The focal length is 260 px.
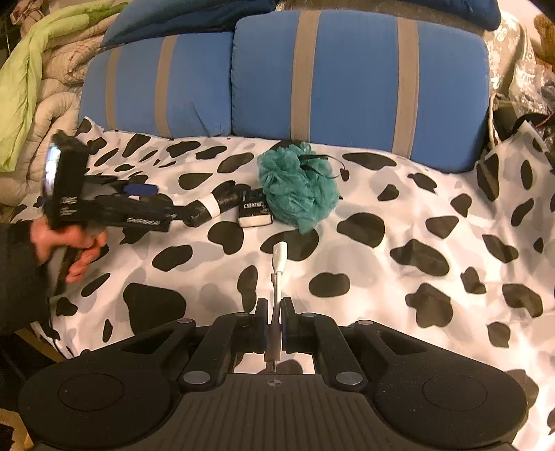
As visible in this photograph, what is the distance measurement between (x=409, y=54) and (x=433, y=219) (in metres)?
0.335

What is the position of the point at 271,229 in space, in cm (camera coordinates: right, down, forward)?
(-0.4, -1.8, 39.2)

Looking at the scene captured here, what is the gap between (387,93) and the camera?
0.421 meters

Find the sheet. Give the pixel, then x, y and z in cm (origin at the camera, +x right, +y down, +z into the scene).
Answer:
(382, 226), at (15.9, -2.3, 36.0)

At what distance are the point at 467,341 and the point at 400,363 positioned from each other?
9.90 inches

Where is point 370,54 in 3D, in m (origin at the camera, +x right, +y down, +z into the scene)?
(0.193, -0.373, 0.395)

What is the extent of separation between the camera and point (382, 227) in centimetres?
35.9

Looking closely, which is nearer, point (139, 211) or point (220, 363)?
point (220, 363)

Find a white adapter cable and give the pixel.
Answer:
[278, 267]

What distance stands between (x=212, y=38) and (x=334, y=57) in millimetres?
332

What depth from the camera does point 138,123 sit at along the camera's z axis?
0.645 m

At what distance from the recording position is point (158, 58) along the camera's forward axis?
0.534 meters

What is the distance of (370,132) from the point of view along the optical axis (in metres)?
0.481

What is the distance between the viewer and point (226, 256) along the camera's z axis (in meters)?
0.360

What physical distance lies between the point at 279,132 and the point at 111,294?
478 mm

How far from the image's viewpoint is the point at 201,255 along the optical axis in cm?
36.5

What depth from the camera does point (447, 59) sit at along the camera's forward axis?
33.3cm

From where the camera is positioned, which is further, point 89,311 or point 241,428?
point 89,311

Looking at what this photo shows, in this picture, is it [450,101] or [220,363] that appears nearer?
[220,363]
